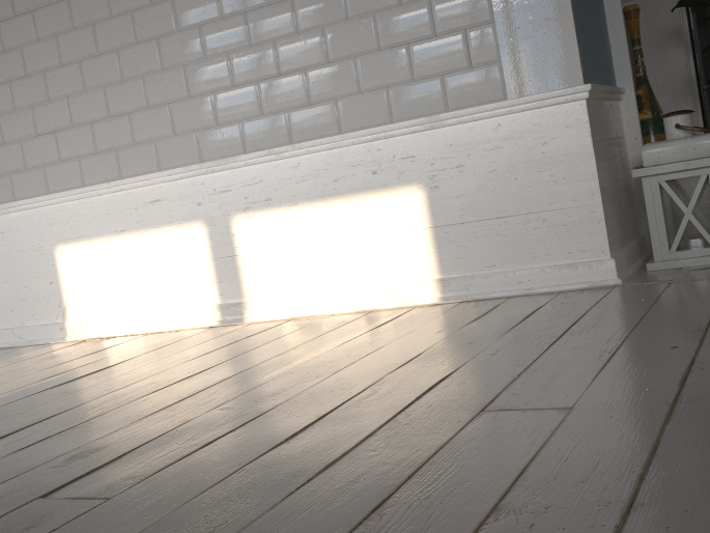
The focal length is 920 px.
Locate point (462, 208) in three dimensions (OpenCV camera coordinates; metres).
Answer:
(0.34, -0.18, 2.92)

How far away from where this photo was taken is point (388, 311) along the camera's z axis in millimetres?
2985

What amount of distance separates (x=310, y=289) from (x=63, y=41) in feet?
4.54

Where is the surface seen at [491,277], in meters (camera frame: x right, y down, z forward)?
(0.43, 0.03, 2.90)

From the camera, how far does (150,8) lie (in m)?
3.29

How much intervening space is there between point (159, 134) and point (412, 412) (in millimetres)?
2039

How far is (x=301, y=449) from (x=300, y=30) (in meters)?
1.87

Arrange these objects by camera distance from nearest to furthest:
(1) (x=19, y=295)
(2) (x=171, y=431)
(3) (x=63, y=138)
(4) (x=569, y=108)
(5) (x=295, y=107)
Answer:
(2) (x=171, y=431) < (4) (x=569, y=108) < (5) (x=295, y=107) < (3) (x=63, y=138) < (1) (x=19, y=295)

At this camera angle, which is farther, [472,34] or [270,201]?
[270,201]

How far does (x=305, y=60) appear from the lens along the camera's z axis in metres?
3.05

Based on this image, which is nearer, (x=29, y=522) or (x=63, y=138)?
(x=29, y=522)

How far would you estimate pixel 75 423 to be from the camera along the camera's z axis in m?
2.05

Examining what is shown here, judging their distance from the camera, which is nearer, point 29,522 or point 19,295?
point 29,522

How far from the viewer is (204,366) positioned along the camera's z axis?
2.51 metres

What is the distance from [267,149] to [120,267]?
0.84m

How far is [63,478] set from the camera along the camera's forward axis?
1.60 meters

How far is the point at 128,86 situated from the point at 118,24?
231mm

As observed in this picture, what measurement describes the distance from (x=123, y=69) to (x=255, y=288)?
3.15 feet

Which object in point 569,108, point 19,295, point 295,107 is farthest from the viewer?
point 19,295

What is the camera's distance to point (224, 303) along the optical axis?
3367 millimetres

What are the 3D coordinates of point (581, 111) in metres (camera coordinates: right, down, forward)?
(0.67, -0.46, 2.71)

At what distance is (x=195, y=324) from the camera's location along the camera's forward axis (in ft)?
11.2

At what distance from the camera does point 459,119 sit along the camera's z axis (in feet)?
9.40
